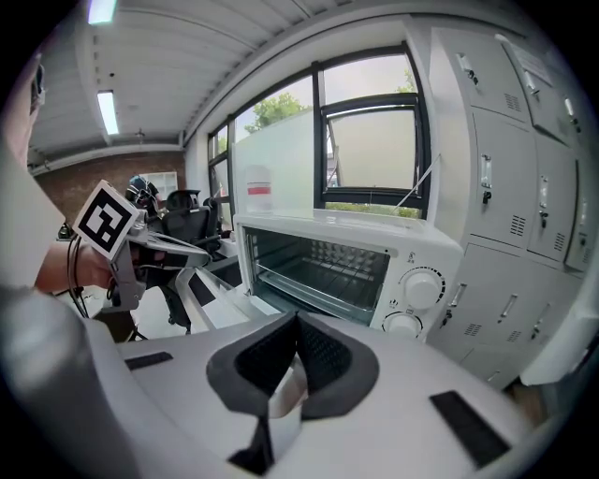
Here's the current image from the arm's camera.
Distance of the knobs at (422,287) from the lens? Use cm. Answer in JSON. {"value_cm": 11.5}
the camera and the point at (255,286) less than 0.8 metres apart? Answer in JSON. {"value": true}
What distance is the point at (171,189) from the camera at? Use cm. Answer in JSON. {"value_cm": 253.0}
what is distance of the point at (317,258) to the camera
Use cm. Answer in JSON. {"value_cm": 51.5}
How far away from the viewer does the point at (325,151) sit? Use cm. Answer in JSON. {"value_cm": 116.7}
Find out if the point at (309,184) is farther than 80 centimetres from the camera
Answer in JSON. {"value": true}
